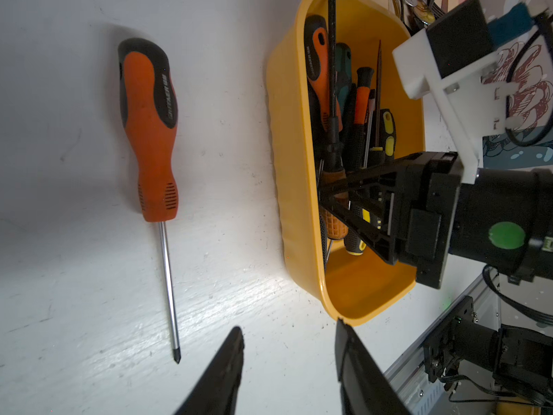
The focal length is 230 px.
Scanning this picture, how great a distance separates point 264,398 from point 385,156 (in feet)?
0.82

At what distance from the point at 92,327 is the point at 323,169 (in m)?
0.19

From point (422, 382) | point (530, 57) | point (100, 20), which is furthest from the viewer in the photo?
point (530, 57)

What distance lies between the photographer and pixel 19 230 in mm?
131

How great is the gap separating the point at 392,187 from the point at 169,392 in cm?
20.4

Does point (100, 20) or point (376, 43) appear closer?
point (100, 20)

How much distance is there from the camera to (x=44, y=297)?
0.14m

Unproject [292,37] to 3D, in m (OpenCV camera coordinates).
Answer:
(0.011, -0.103, 0.148)

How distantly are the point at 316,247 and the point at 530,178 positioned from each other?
0.12 meters

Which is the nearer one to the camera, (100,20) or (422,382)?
(100,20)

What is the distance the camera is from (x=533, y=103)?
49.3 centimetres

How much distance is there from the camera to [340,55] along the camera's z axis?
21.3 cm

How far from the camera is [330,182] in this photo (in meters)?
0.19

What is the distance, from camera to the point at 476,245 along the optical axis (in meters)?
0.12

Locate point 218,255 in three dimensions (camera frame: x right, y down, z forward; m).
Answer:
(-0.045, 0.035, 0.189)

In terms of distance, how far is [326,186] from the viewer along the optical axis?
0.622ft

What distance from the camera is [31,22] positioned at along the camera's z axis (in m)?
0.13
